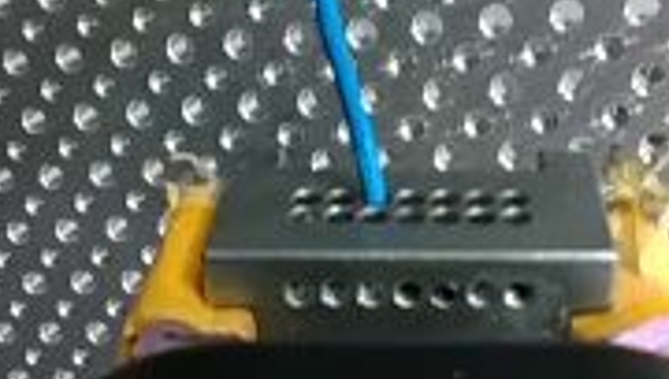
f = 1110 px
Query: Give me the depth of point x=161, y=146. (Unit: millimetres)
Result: 364 mm.
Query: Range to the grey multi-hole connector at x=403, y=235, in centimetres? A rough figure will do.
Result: 12 cm.
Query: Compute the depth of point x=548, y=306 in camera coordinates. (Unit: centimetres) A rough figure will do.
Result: 12 cm.
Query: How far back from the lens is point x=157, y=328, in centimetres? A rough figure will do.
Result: 12 cm.
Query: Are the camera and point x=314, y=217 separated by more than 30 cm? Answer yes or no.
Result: No.
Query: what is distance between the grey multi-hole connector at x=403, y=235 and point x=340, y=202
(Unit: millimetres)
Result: 11 mm.
